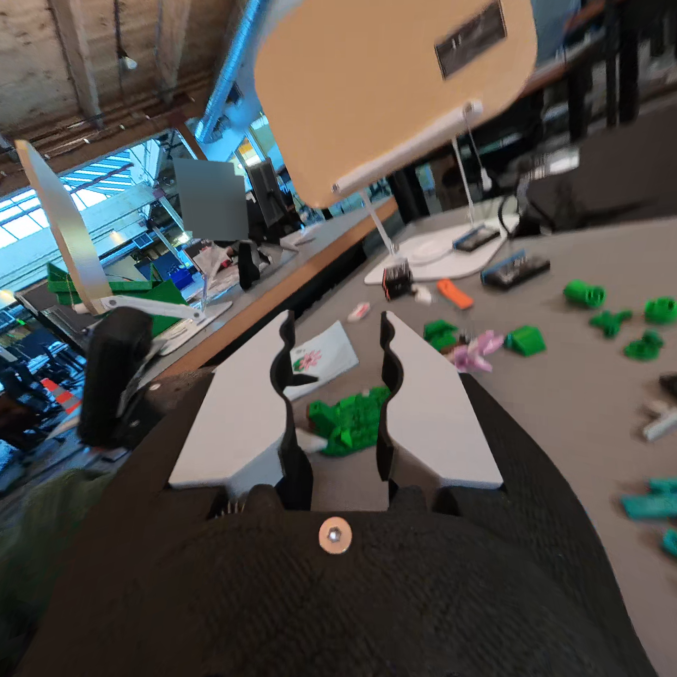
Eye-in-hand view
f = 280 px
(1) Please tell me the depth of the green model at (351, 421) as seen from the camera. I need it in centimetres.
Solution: The camera is 25.7 cm from the green model at (351, 421).
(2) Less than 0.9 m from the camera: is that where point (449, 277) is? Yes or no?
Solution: yes
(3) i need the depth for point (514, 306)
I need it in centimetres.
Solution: Depth: 28.7 cm.
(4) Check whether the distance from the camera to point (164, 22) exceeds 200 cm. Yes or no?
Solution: yes
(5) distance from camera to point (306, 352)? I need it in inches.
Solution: Maybe 16.9 in.
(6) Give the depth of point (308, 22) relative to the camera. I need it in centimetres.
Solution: The camera is 38.0 cm from point (308, 22).
